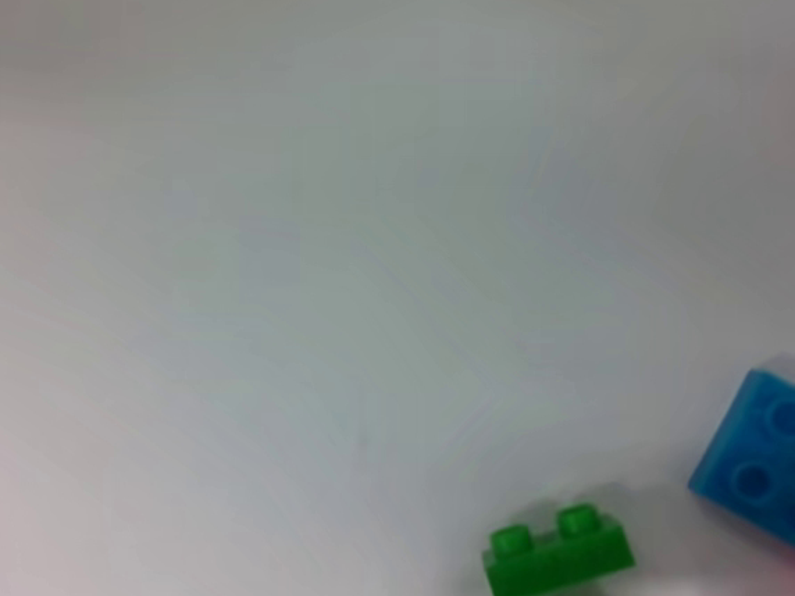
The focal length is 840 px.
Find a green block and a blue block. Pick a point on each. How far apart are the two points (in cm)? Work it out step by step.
Green block: pixel (559, 553), depth ~ 17.9 cm
Blue block: pixel (752, 456), depth ~ 18.1 cm
Gap in the image plane ~ 4.6 cm
Depth gap = 18.1 - 17.9 = 0.2 cm
Distance = sqrt(gap in the image plane**2 + depth gap**2) = sqrt(4.6**2 + 0.2**2) = 4.6 cm
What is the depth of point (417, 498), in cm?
19.6
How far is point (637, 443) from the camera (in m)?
0.193
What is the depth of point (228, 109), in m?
0.209
